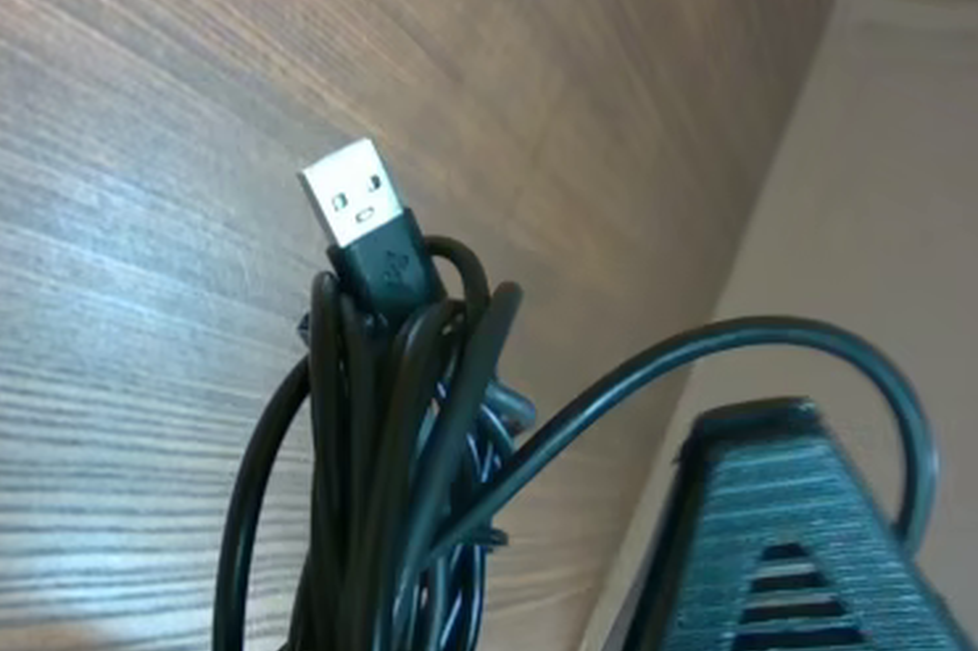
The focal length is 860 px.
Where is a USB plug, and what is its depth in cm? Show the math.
Location: (380, 254)
Endpoints: (332, 252), (411, 217)
Apparent size = sqrt((411 - 332)**2 + (252 - 217)**2) = 86 px
True size ~ 1.2 cm
Distance = focal length * true size / apparent size = 860 * 1.2 / 86 = 12.0 cm
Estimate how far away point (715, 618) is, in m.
0.115
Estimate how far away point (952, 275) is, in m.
0.760
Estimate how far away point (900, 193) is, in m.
0.792
